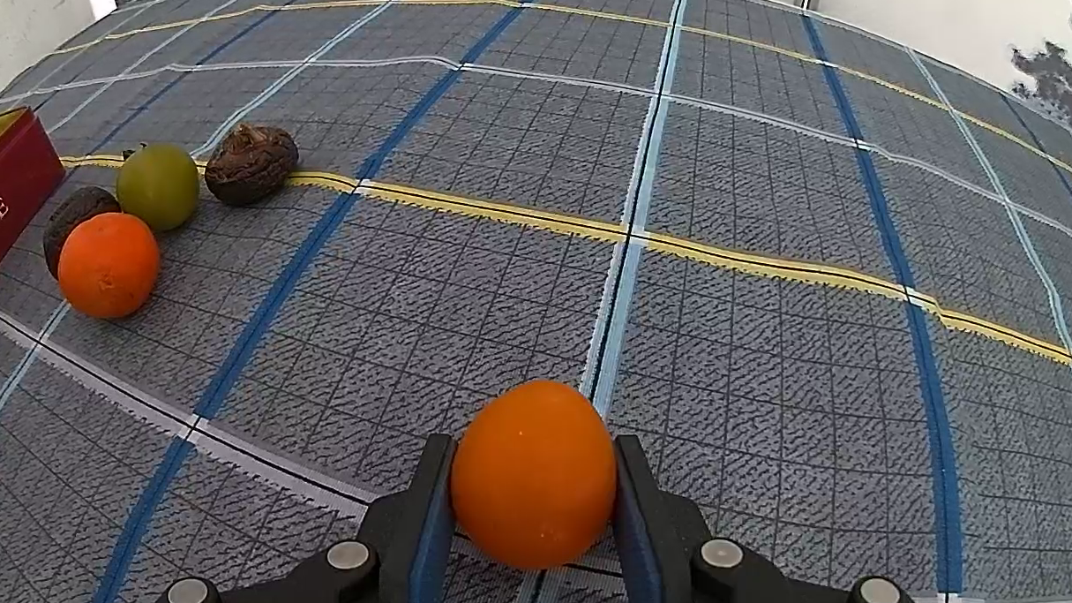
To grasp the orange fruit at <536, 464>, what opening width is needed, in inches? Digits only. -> 1.3
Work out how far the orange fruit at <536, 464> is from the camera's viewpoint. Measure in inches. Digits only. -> 3.8
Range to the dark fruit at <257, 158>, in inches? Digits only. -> 7.2
